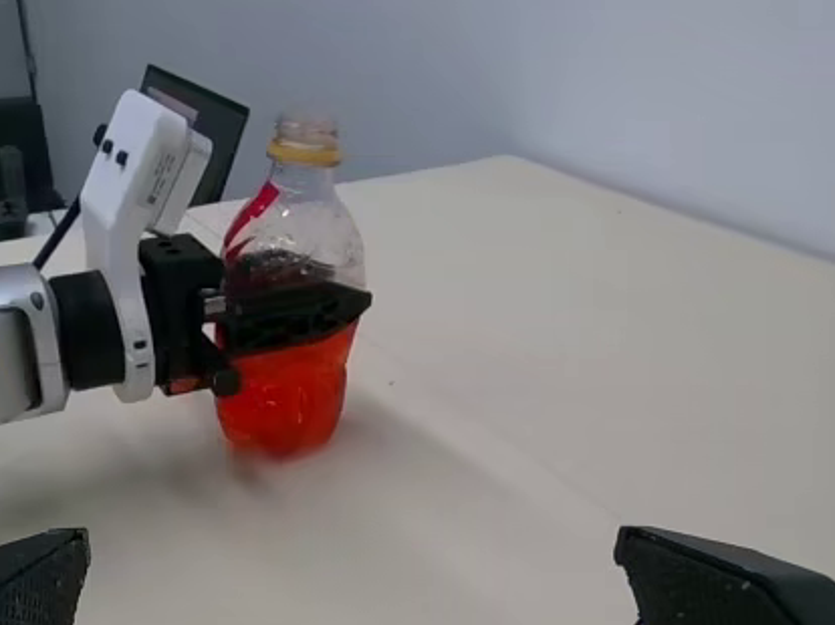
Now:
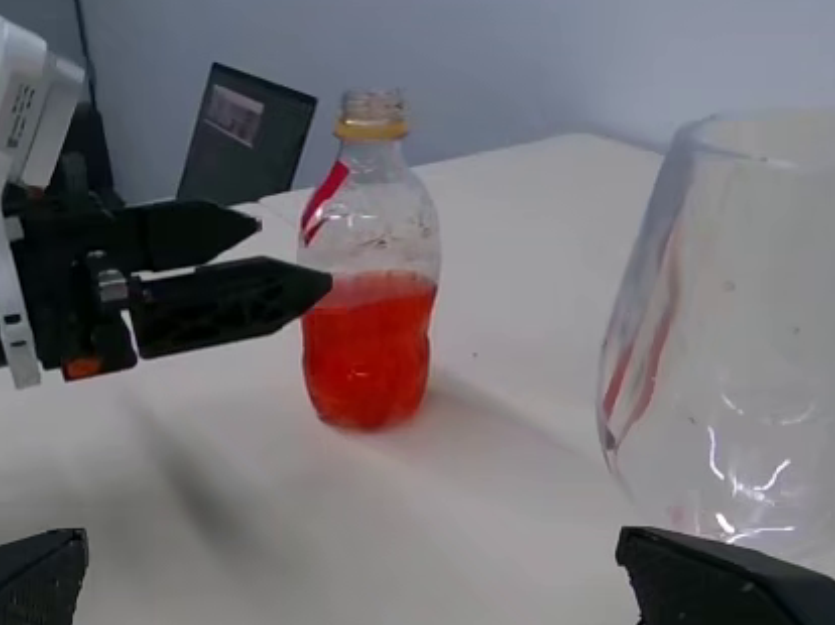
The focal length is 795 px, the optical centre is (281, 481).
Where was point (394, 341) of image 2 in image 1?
[307, 370]
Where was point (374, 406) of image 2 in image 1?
[285, 435]
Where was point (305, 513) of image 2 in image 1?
[208, 548]
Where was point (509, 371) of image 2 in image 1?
[426, 402]
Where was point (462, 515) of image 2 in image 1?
[369, 554]
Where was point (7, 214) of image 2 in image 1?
moved
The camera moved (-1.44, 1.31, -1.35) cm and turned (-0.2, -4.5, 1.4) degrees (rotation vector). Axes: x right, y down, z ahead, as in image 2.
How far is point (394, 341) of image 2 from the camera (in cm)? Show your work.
Match in image 1: (307, 370)
Lens distortion: small
With the camera's turn undone = (307, 370) rotated by (0.2, 4.5, -1.4) degrees = (367, 365)
Disparity in x = 367 - 394 = -27 px
Pixels from centre = 367 - 281 = 86 px
Depth = (focal length · move right - pixels from centre · move ahead) / disparity = (795 · (-1.44) - 86 · (-1.35)) / (-27) = (-1144.8 - (-116.1)) / (-27) = -1028.7 / (-27) = 38.1 cm
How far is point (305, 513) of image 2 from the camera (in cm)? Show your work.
Match in image 1: (208, 548)
Lens distortion: small
With the camera's turn undone = (208, 548) rotated by (0.2, 4.5, -1.4) degrees = (272, 546)
Disparity in x = 272 - 305 = -33 px
Pixels from centre = 272 - 281 = -9 px
Depth = (focal length · move right - pixels from centre · move ahead) / disparity = (795 · (-1.44) - (-9) · (-1.35)) / (-33) = (-1144.8 - 12.15) / (-33) = -1156.95 / (-33) = 35.1 cm
